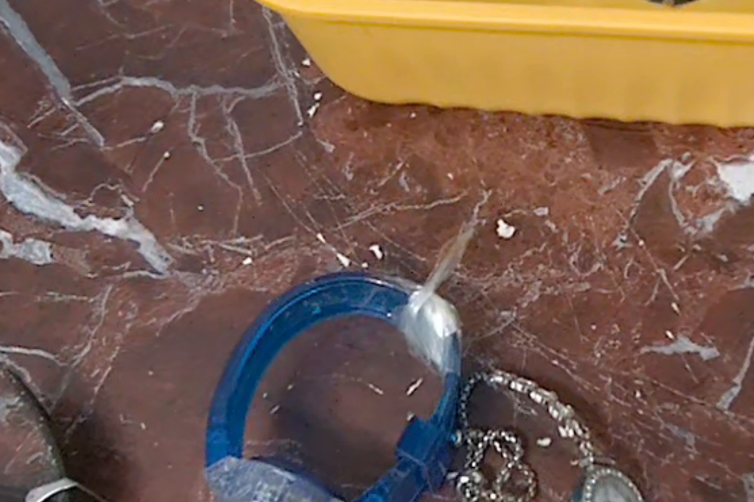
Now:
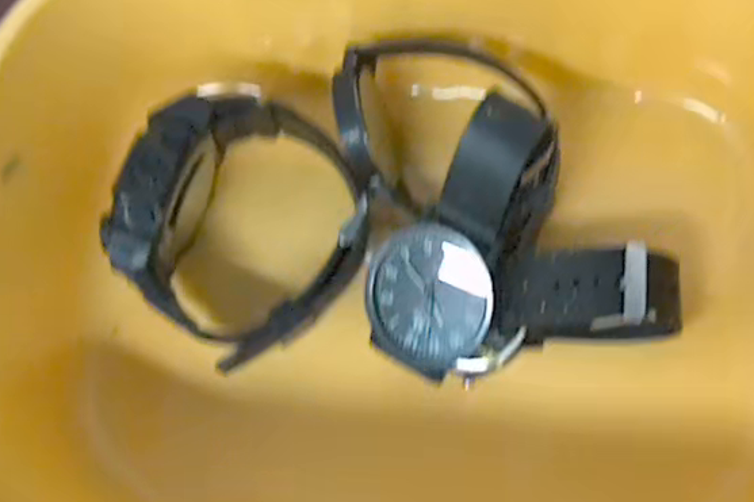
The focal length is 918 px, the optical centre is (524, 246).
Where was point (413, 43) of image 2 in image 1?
out of view
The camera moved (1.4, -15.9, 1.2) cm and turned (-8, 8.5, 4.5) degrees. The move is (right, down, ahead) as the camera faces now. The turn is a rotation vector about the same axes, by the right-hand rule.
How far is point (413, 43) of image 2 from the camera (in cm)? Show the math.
Match in image 1: out of view, so can't triangulate
Depth ~ 29.3 cm
